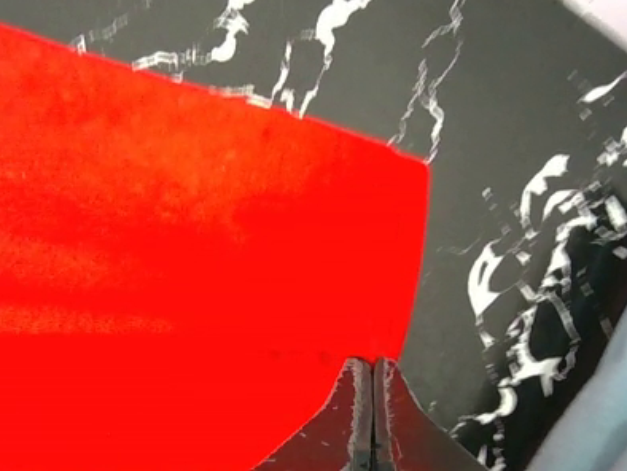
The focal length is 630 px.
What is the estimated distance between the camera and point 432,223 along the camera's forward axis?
0.23 meters

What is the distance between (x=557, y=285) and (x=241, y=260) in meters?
0.12

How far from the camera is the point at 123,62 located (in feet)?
0.74

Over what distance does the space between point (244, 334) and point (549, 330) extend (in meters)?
0.12

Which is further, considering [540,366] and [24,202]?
[540,366]

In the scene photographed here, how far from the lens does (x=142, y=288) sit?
20.0cm

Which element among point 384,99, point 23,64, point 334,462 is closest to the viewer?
point 334,462

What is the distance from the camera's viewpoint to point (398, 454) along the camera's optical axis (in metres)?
0.09

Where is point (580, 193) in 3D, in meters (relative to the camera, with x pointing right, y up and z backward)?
(0.109, 0.018, -0.248)

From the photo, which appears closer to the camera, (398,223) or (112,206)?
(112,206)

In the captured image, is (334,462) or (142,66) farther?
(142,66)

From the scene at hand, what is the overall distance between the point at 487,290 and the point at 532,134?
0.231ft

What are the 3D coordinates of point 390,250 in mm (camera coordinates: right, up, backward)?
(28, -6, -222)

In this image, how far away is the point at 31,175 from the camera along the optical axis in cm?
20.2

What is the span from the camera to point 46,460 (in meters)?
0.18

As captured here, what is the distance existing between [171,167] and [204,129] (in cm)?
1.8

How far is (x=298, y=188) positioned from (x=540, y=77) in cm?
12.0

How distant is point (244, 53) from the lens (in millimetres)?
236

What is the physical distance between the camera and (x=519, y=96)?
25.6 cm

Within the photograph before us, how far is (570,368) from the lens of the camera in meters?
0.23

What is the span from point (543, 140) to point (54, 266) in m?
0.19

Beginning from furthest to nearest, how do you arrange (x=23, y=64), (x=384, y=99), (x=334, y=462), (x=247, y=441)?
(x=384, y=99) > (x=23, y=64) > (x=247, y=441) > (x=334, y=462)

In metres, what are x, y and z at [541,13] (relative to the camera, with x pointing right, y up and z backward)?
(0.099, 0.096, -0.270)
